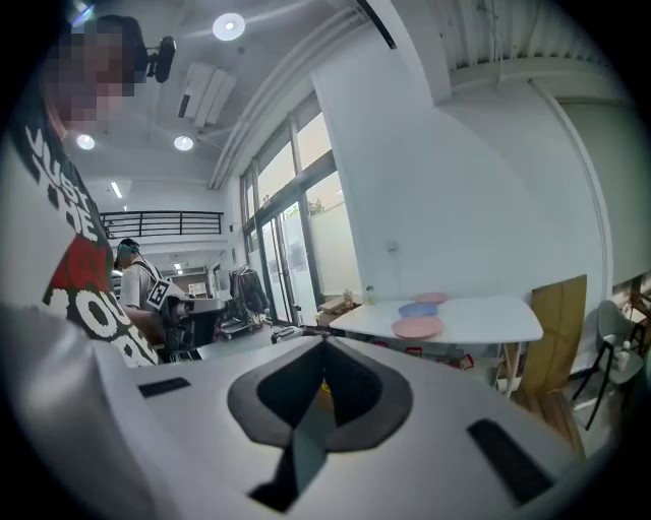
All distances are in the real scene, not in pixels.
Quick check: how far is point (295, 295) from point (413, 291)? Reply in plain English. Somewhere around 2.06 m.
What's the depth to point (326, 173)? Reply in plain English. Estimated at 2.07 m.
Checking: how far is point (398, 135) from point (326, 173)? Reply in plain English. The distance is about 1.18 m.
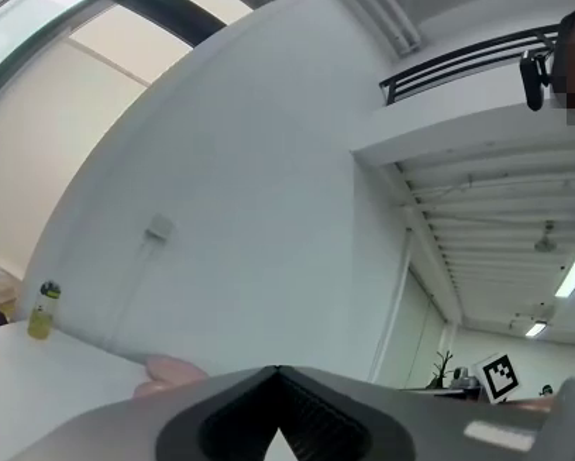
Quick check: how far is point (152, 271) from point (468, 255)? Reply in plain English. Somewhere around 3.38 m.
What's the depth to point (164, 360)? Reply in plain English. Estimated at 0.64 m.
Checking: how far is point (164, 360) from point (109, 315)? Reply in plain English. The distance is about 0.27 m.
